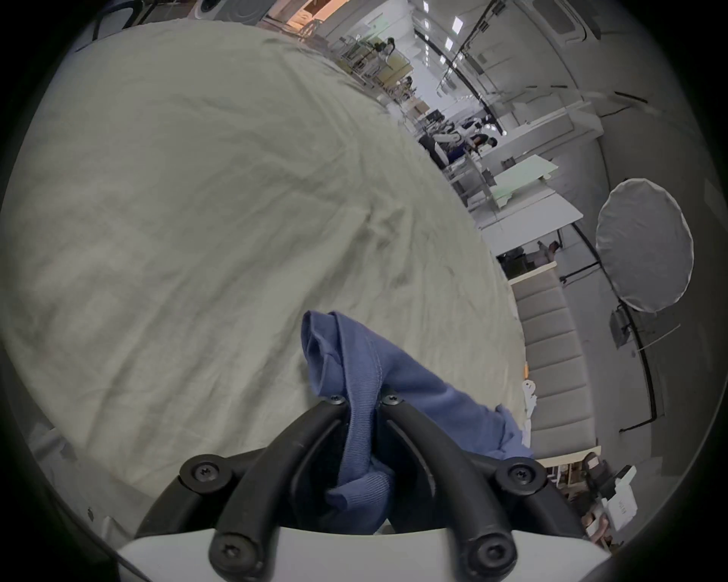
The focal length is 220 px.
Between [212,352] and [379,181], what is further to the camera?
[379,181]

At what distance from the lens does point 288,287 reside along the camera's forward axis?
0.142m

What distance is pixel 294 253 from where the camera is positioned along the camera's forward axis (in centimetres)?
15.4

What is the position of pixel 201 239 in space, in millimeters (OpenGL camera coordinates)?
(-100, 32, -106)

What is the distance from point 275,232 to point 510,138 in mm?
6597

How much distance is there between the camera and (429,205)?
448 mm

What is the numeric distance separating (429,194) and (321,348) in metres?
0.514

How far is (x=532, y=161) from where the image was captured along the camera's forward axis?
9.634ft

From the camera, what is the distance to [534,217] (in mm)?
2476

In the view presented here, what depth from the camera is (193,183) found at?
10.7 cm

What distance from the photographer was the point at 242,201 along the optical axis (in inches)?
5.24

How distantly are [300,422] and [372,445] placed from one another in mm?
34

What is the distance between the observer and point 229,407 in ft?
0.295

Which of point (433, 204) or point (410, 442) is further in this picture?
point (433, 204)

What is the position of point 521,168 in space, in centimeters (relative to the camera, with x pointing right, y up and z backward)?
(314.8, 248.7, -311.4)

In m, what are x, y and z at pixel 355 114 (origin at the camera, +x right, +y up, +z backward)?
(-0.020, 0.389, -0.369)

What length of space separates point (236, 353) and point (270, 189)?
0.427 feet

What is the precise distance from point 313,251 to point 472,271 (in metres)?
0.488

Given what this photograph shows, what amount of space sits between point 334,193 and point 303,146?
72 millimetres

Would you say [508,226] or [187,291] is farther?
[508,226]

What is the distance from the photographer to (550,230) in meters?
2.076

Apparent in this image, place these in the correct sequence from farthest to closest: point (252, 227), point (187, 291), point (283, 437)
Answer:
point (252, 227) → point (187, 291) → point (283, 437)

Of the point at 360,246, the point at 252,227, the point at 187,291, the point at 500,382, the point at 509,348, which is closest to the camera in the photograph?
the point at 187,291
